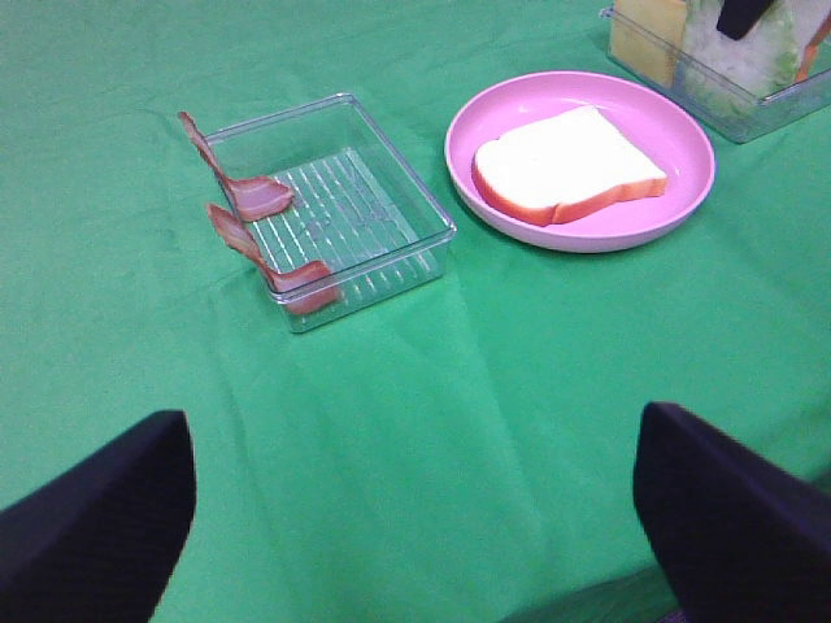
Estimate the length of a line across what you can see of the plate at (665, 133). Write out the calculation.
True size ~ 20.7 cm
Edges: (447, 162), (714, 162)
Apparent size = 714 - 447 = 267 px
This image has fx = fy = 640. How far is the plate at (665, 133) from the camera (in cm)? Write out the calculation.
Distance from the camera = focal length * true size / apparent size = 640 * 20.7 / 267 = 49.6 cm
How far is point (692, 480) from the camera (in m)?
0.101
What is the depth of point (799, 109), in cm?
56.8
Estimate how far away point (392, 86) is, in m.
0.636
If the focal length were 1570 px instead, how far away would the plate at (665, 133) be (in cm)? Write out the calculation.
Distance from the camera = focal length * true size / apparent size = 1570 * 20.7 / 267 = 121.7 cm
